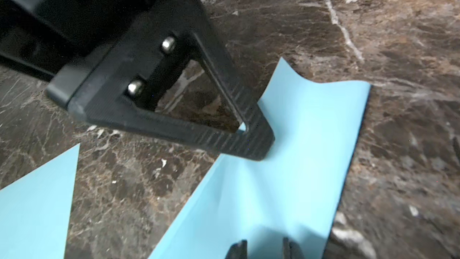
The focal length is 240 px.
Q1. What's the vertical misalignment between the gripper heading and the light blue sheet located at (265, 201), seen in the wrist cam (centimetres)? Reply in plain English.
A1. Looks like 0.2 cm up.

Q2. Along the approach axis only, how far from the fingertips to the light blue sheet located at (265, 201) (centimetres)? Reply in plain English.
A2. It's 2.3 cm.

